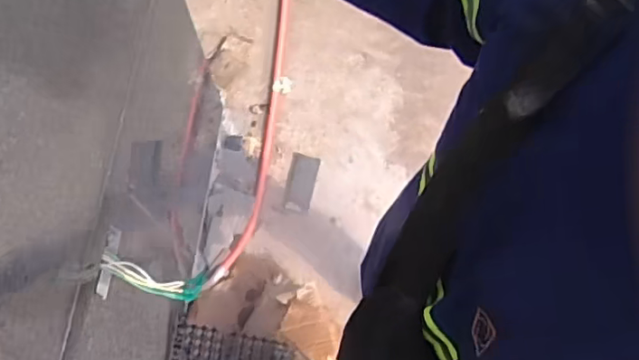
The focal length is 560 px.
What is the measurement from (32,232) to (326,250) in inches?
38.11

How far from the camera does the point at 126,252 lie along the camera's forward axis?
4.595 ft

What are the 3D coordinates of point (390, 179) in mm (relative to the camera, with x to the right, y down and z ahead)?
(200, -1, 1591)

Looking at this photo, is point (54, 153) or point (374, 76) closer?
point (54, 153)

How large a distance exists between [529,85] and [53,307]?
25.35 inches

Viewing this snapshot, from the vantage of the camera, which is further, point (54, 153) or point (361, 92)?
point (361, 92)

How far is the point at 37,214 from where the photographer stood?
0.656 m

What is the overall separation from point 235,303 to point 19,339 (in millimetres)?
833

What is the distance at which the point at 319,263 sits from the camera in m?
1.526

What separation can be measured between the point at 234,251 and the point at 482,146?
1.266 m

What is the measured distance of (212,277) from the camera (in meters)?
1.476

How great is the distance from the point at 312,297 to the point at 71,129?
0.743 m

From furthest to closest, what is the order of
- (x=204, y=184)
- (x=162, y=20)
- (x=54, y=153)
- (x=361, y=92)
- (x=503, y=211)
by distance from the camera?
(x=361, y=92)
(x=204, y=184)
(x=162, y=20)
(x=54, y=153)
(x=503, y=211)

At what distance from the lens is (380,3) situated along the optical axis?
0.543m

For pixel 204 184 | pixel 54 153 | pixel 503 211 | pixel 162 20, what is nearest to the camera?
pixel 503 211

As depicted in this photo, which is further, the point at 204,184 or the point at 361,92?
the point at 361,92

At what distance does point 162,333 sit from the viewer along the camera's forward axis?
3.844ft

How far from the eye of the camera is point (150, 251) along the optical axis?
1.421m

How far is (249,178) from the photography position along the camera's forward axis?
1.552 meters

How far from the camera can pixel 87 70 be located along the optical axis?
0.757 metres

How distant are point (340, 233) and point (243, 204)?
276mm

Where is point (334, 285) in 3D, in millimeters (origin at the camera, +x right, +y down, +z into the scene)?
(41, 282, 1509)

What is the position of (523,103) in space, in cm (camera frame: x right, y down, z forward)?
(10.4, -3.9, 29.0)
